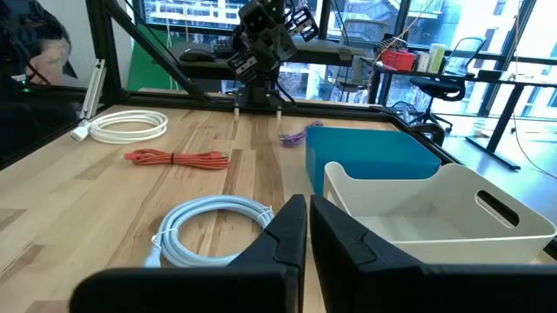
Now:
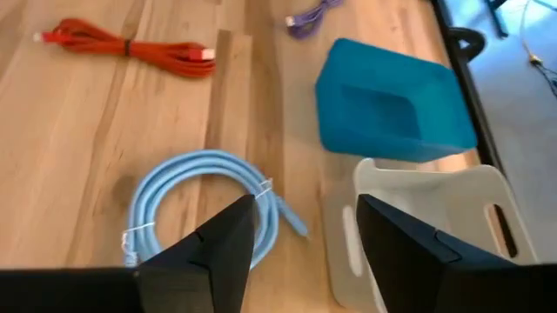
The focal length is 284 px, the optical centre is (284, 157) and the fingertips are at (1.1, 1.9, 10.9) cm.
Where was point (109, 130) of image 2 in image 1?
[153, 197]
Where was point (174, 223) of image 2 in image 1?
[194, 240]
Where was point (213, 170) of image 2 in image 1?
[225, 205]
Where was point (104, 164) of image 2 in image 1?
[146, 212]
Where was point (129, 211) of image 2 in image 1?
[159, 227]
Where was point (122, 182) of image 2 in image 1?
[157, 220]
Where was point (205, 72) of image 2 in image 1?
[223, 166]
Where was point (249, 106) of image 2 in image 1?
[255, 179]
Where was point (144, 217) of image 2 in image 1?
[170, 227]
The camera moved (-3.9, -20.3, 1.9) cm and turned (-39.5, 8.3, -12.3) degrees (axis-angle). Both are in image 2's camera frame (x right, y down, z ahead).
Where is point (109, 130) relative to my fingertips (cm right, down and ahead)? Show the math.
Match in image 1: (153, 197)
Lens distortion: small
With the camera's turn undone = (153, 197) rotated by (39.5, -8.3, 12.3) degrees = (80, -71)
Parallax in y = -71 - 130 = -201 px
Pixels from centre = -71 - 157 = -228 px
Depth = (focal length * move down - pixels from centre * move ahead) / parallax = (284 * (-20.3) - (-228) * 1.9) / (-201) = (-5765.2 - (-433.2)) / (-201) = -5332 / (-201) = 26.5 cm
Right of the camera ≈ -16.5 cm
Down from the camera ≈ -2.5 cm
Offset = (right, down, depth) - fingertips = (-16.5, -2.5, 26.5) - (1.1, 1.9, 10.9) = (-17.6, -4.4, 15.6) cm
Between the fingers? no
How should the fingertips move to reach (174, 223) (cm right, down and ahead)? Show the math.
Match in image 1: (194, 240)
Lens distortion: small
With the camera's turn undone = (194, 240) rotated by (39.5, -8.3, 12.3) degrees = (142, 5)
Parallax in y = 5 - 223 = -218 px
Pixels from centre = 5 - 157 = -152 px
Depth = (focal length * move down - pixels from centre * move ahead) / parallax = (284 * (-20.3) - (-152) * 1.9) / (-218) = (-5765.2 - (-288.8)) / (-218) = -5476.4 / (-218) = 25.1 cm
Right of the camera = (x - centre x) * depth / focal length = (174 - 284) * 25.1 / 284 = -9.7 cm
Down from the camera = (y - centre y) * depth / focal length = (223 - 157) * 25.1 / 284 = 5.8 cm
Offset = (right, down, depth) - fingertips = (-9.7, 5.8, 25.1) - (1.1, 1.9, 10.9) = (-10.8, 3.9, 14.2) cm
Between the fingers? no
